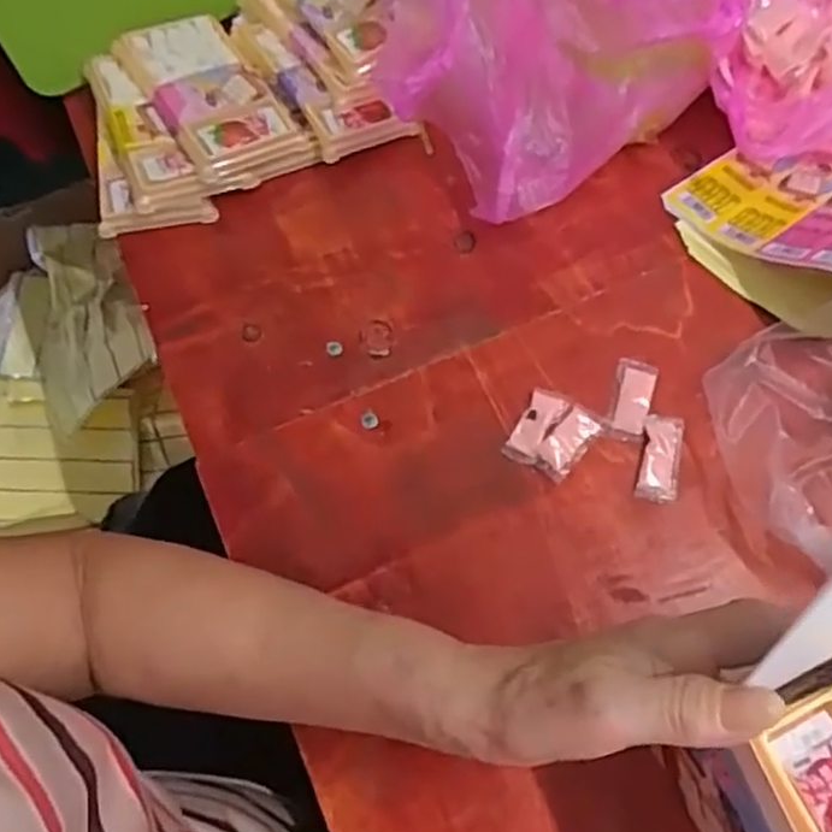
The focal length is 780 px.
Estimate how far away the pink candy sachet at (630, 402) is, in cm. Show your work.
Edge pixels: (639, 362), (625, 434)
Actual size ~ 4.7 cm
Size in pixels = sqrt((639 - 625)**2 + (434 - 362)**2) = 73 px
Depth = focal length * actual size / size in pixels = 780 * 4.7 / 73 = 50.2 cm
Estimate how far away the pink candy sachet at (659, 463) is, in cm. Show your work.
Edge pixels: (667, 417), (655, 501)
Actual size ~ 5.3 cm
Size in pixels = sqrt((667 - 655)**2 + (501 - 417)**2) = 85 px
Depth = focal length * actual size / size in pixels = 780 * 5.3 / 85 = 48.6 cm
